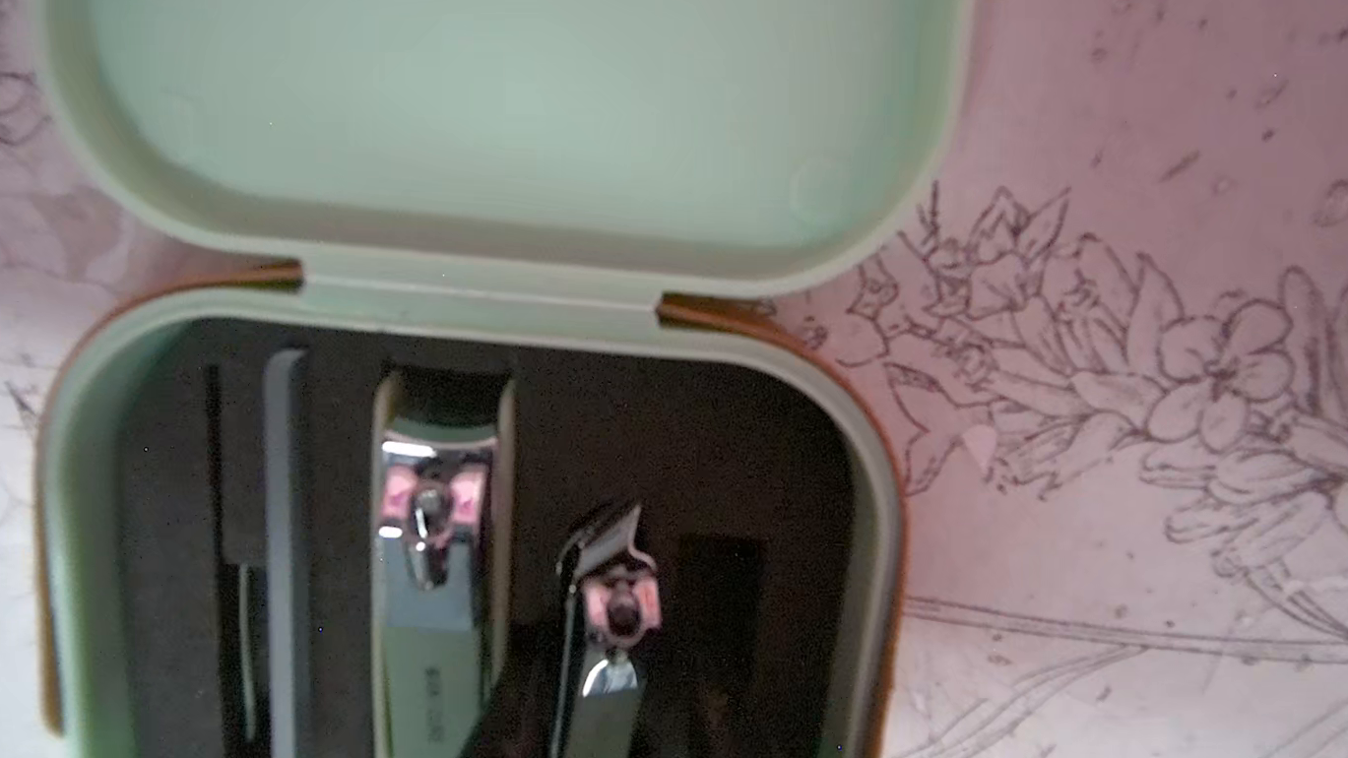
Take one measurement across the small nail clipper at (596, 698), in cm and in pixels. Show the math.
Real span ≈ 1.2 cm
Endpoints: (557, 696), (643, 702)
Apparent span = √((643 - 557)² + (702 - 696)²) = 86 px
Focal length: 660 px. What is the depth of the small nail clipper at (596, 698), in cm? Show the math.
Depth = focal length × real span / apparent span = 660 × 1.2 / 86 = 9.2 cm
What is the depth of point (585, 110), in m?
0.09
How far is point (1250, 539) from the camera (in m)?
0.10
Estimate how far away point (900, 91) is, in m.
0.09
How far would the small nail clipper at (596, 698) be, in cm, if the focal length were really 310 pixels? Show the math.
Depth = focal length × real span / apparent span = 310 × 1.2 / 86 = 4.3 cm
